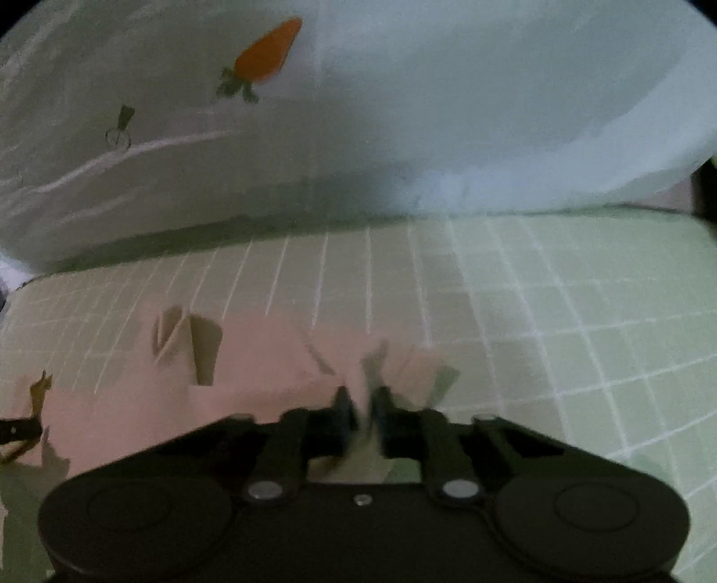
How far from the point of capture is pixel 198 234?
1.045 feet

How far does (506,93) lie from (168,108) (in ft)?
0.863

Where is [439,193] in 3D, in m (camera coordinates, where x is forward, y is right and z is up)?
(0.298, 0.070, 0.113)

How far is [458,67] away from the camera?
0.186 meters

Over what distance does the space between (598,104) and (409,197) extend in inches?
8.37

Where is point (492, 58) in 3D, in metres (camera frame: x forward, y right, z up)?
(0.178, 0.093, 0.185)

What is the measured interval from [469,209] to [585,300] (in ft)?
0.476

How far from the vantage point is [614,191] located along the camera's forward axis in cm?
28.1

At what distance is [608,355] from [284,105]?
291mm

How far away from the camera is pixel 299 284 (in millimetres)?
264

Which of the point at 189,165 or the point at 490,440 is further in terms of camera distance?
the point at 189,165

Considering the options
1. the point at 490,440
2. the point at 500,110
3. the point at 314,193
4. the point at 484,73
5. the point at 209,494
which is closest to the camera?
the point at 209,494

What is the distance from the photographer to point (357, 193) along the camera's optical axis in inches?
11.54

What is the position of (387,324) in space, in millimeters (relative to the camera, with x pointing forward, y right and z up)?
(226, 15, -8)

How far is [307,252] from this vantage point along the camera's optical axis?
29.0 cm

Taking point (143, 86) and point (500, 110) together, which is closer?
point (143, 86)

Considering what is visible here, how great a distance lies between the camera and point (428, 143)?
248mm

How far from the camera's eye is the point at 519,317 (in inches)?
8.56

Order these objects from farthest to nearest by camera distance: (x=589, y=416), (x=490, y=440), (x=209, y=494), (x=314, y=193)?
1. (x=314, y=193)
2. (x=589, y=416)
3. (x=490, y=440)
4. (x=209, y=494)

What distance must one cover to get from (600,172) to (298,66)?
303mm

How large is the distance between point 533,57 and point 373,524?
11.41 inches

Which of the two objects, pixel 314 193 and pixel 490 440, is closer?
pixel 490 440

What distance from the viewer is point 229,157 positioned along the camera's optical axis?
9.43 inches
